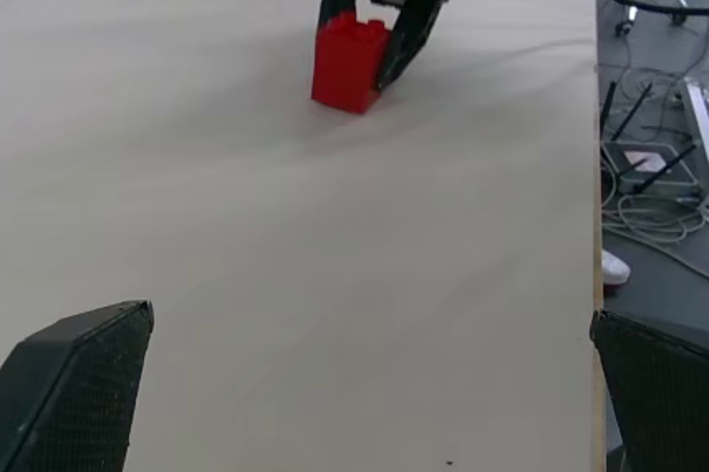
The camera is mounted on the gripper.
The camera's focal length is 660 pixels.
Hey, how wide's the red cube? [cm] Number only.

3.4

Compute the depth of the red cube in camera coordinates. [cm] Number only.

33.6

